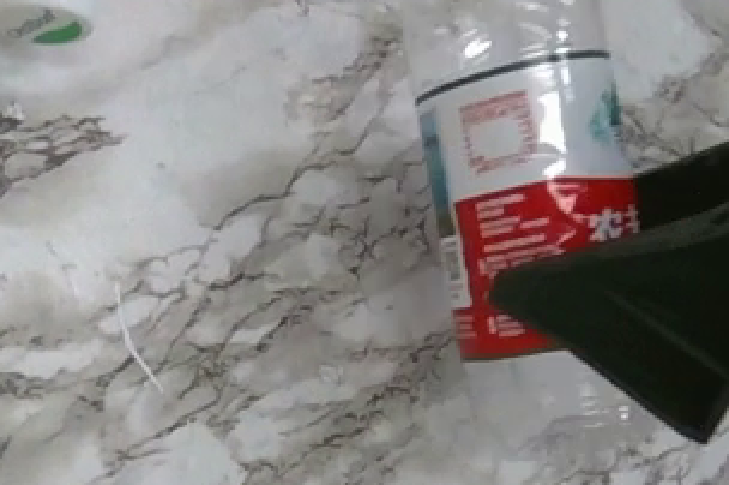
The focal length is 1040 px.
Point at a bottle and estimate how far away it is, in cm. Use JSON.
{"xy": [509, 63], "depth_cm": 32.5}
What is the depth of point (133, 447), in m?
0.35
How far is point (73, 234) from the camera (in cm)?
34.7
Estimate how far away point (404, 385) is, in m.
0.42
